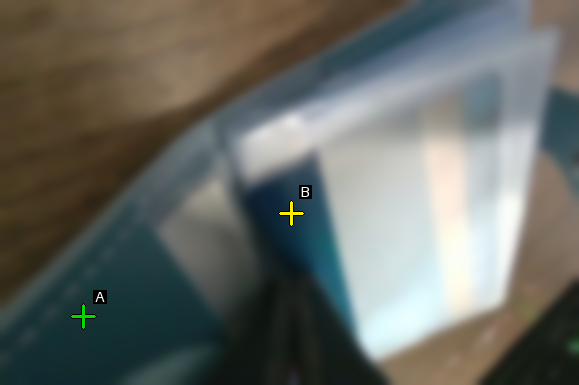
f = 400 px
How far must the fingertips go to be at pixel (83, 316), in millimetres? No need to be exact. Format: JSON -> {"estimate_mm": 47}
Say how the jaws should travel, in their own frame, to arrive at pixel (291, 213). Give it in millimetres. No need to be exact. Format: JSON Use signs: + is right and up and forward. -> {"right_mm": -1, "up_mm": 28, "forward_mm": -5}
